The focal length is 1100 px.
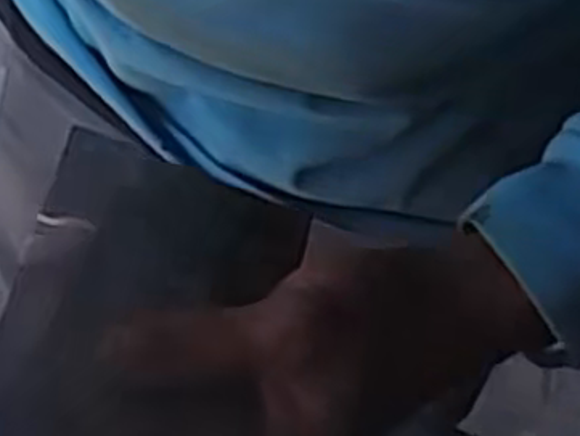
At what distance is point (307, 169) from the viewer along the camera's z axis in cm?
51.8

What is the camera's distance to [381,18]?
37.0cm

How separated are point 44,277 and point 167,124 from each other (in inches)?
7.20

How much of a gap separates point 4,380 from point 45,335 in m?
0.019

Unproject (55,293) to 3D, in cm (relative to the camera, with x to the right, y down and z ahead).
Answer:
(-7.7, 2.5, 37.2)

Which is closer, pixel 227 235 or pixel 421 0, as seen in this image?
pixel 421 0

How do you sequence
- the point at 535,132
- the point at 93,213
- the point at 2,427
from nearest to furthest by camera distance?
1. the point at 2,427
2. the point at 93,213
3. the point at 535,132

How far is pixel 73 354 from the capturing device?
0.363 metres

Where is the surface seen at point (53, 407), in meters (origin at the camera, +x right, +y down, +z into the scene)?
(-0.074, 0.059, 0.354)

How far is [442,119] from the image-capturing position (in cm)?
48.3

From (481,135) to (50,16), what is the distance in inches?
8.49

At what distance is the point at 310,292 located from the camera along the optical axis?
35.1 cm

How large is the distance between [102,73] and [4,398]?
0.228m

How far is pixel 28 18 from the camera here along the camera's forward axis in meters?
0.555

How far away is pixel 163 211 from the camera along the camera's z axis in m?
0.395

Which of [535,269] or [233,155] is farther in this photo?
[233,155]

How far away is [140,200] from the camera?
1.292 ft

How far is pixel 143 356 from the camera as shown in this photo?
35.5cm

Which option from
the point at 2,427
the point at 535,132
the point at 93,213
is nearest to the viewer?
the point at 2,427

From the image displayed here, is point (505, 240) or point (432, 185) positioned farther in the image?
point (432, 185)

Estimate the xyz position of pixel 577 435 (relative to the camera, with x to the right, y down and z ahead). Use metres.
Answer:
(0.333, 0.252, 1.255)

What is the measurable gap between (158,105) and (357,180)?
0.104 metres

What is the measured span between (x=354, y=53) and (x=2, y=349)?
156 millimetres
